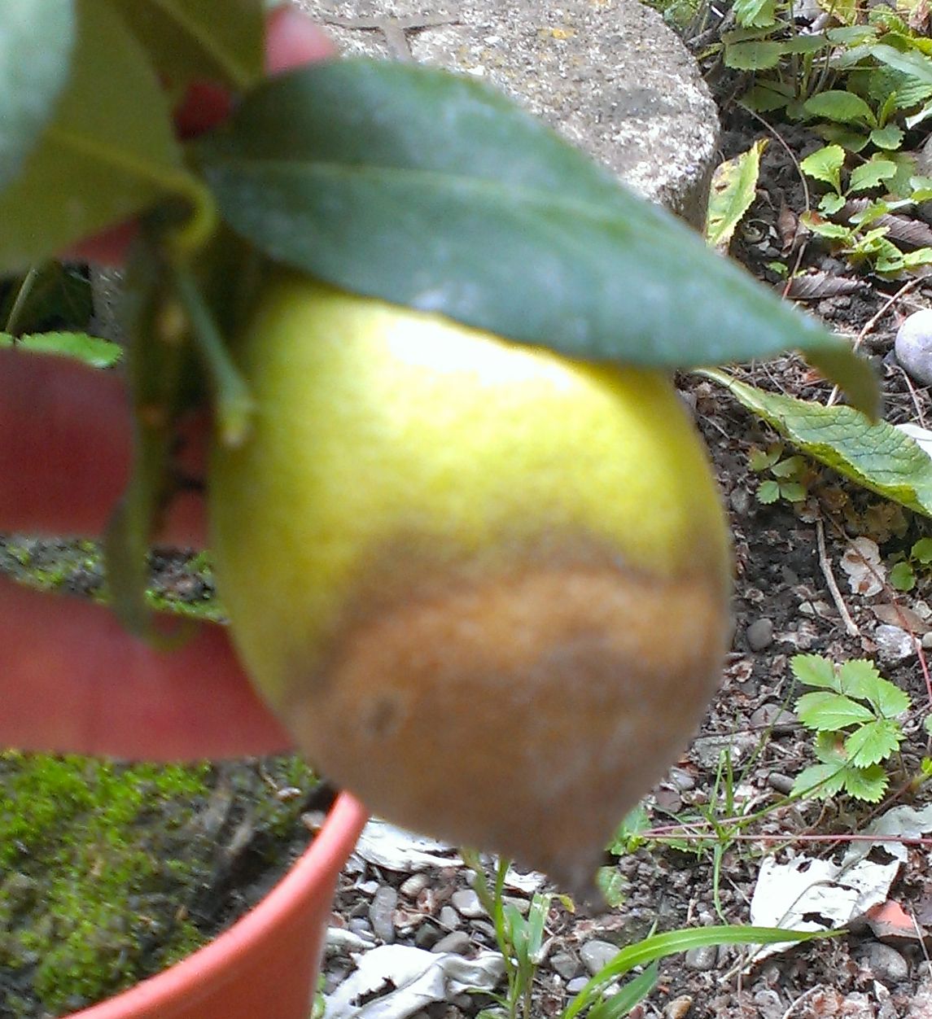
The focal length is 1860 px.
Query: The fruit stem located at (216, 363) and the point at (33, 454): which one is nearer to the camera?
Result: It's the fruit stem located at (216, 363).
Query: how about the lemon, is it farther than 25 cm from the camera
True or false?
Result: False
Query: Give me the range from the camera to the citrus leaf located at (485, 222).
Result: 19.1 cm, roughly.
